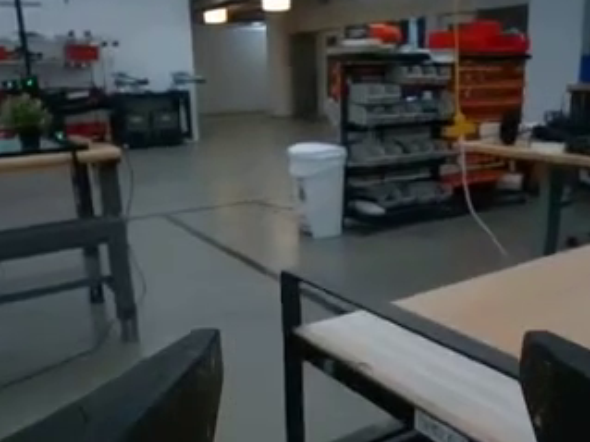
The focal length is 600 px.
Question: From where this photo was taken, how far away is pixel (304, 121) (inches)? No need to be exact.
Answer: Pixel (304, 121) sits about 230 in away.

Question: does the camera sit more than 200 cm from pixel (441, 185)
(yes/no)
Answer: Yes.

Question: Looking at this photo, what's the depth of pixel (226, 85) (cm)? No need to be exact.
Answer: 584 cm.

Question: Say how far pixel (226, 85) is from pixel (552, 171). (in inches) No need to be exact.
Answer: Around 143 in, point to point.

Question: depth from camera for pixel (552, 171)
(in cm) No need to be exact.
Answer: 295 cm, roughly.

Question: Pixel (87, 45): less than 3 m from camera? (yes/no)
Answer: No.

